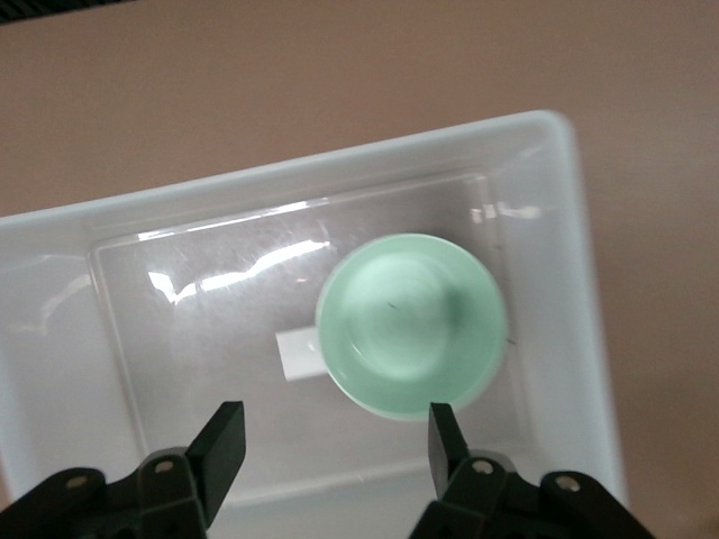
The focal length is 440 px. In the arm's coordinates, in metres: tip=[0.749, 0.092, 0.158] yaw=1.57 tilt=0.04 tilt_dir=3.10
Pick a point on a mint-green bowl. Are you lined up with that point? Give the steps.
Mint-green bowl: pixel (410, 320)
Going straight down, the gripper lands at: (349, 348)
Gap right in the picture ≈ 0.046 m
Gap up in the picture ≈ 0.019 m
Picture right, in the arm's axes = (cos(yaw), sin(yaw)) = (cos(1.57), sin(1.57)) = (0.001, 1.000)
Picture up, in the arm's axes = (-sin(yaw), cos(yaw)) = (-1.000, 0.001)
Move = gap right * picture right + gap up * picture up = 0.046 * (0.001, 1.000) + 0.019 * (-1.000, 0.001) = (-0.019, 0.046) m
Target = tip + move = (0.749, 0.092) + (-0.019, 0.046) = (0.730, 0.138) m
Length of the move = sqrt((-0.019)^2 + 0.046^2) = 0.050 m
Lined up (within 0.02 m)? 0.050 >= 0.02, so no
